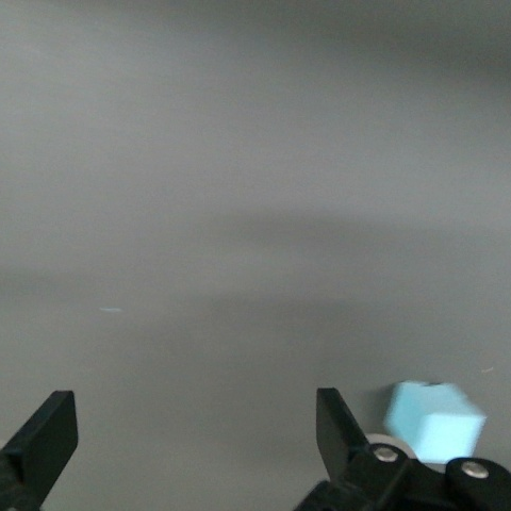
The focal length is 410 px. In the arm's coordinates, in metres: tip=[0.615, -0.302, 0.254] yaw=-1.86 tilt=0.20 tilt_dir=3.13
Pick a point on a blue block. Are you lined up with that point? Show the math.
Blue block: pixel (434, 421)
Going straight down, the gripper lands at: (198, 252)
Gap right in the picture ≈ 0.236 m
Gap up in the picture ≈ -0.173 m
Picture right, in the arm's axes = (cos(yaw), sin(yaw)) = (cos(-1.86), sin(-1.86)) = (-0.285, -0.958)
Picture up, in the arm's axes = (-sin(yaw), cos(yaw)) = (0.958, -0.285)
Move = gap right × picture right + gap up × picture up = 0.236 × (-0.285, -0.958) + (-0.173) × (0.958, -0.285) = (-0.233, -0.177) m
Target = tip + move = (0.615, -0.302) + (-0.233, -0.177) = (0.382, -0.479) m
Length of the move = √((-0.233)² + (-0.177)²) = 0.293 m
Lined up (within 0.02 m)? 0.293 ≥ 0.02, so no
